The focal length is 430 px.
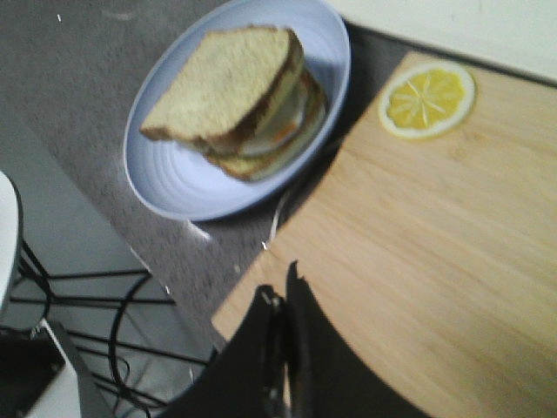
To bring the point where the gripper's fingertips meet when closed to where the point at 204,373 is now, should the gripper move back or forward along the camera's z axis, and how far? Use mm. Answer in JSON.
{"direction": "back", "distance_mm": 41}

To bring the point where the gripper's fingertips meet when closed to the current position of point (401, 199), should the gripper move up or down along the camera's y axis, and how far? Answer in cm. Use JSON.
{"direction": "up", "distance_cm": 3.1}

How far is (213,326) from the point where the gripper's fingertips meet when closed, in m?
0.201

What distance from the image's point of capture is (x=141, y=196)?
34.9 cm

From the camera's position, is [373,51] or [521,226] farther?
[373,51]

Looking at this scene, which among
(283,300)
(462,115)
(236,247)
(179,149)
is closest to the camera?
(283,300)

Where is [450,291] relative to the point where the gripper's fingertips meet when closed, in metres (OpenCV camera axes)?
(0.089, 0.017, 0.112)

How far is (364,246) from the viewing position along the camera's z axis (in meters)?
0.262

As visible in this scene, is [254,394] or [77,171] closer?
[254,394]

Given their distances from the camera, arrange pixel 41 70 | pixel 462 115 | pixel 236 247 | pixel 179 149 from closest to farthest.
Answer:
1. pixel 462 115
2. pixel 236 247
3. pixel 179 149
4. pixel 41 70

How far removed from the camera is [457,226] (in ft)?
0.785

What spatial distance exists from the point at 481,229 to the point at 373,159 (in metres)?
0.079

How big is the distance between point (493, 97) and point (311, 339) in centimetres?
23.0

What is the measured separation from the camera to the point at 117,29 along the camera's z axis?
1.801ft

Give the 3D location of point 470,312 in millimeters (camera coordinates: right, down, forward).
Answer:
(99, 58, 220)

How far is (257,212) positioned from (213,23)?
7.78 inches

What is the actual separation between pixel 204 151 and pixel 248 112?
0.061 metres

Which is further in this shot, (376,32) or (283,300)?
(376,32)

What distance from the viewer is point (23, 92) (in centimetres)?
61.1

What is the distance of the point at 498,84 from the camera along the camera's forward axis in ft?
0.852

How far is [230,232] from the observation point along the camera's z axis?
1.091 ft

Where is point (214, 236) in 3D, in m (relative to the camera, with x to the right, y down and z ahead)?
(-0.048, 0.030, 0.339)

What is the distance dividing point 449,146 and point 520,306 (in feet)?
0.322

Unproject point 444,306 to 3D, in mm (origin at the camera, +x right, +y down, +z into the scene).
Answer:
(89, 56, 227)

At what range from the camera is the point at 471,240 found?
233 millimetres

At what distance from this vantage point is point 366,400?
0.064 meters

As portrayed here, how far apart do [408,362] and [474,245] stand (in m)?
0.071
